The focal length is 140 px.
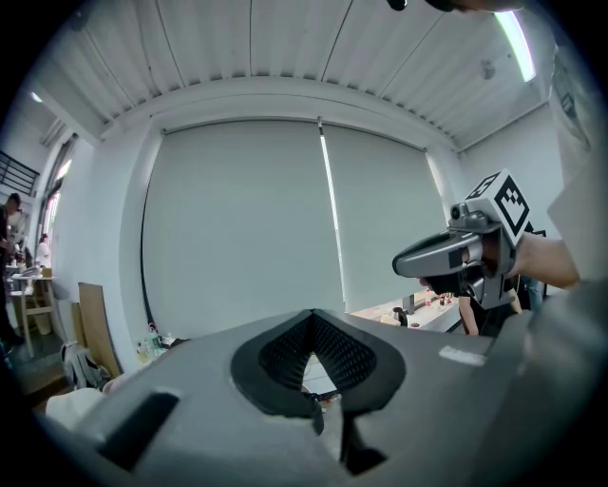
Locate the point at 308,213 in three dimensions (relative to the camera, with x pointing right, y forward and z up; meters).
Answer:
(0.004, 1.134, 0.222)

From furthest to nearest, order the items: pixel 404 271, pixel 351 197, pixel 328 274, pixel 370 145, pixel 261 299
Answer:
pixel 370 145 > pixel 351 197 > pixel 328 274 > pixel 261 299 > pixel 404 271

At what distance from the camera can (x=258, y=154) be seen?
1.11 metres

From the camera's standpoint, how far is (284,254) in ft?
3.49

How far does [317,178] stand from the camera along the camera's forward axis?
1.19 meters

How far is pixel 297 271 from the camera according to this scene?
3.499ft

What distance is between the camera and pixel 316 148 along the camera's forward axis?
122.5 centimetres

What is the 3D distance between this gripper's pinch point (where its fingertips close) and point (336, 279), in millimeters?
1059

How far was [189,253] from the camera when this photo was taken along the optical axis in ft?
3.05

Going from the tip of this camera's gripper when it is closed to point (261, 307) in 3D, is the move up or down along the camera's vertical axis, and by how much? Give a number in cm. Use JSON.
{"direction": "down", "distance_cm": 44.3}

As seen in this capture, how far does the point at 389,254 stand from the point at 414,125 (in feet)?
5.88

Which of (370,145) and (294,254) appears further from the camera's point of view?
(370,145)

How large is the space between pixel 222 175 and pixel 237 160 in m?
0.18

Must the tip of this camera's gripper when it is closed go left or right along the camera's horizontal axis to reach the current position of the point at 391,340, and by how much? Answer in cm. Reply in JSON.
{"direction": "right", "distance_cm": 3.3}

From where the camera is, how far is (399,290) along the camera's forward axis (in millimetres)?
1253

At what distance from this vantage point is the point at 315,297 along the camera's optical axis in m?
1.06

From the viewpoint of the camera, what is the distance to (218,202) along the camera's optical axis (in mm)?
1013

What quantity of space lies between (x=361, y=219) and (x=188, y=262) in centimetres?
149.2

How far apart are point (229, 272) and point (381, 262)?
1.29 m

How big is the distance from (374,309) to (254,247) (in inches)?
49.77

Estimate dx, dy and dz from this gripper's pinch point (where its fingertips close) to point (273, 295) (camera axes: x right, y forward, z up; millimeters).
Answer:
(-265, 902, -349)

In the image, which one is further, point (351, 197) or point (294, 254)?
point (351, 197)

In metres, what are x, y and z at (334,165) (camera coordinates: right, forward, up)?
(0.255, 1.253, 0.721)

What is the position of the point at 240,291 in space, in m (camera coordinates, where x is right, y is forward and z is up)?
(-0.495, 0.974, -0.373)

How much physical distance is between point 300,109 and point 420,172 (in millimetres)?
1695

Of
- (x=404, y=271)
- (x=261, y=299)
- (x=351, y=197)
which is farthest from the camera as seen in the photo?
(x=351, y=197)

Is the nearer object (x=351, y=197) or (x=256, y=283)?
(x=256, y=283)
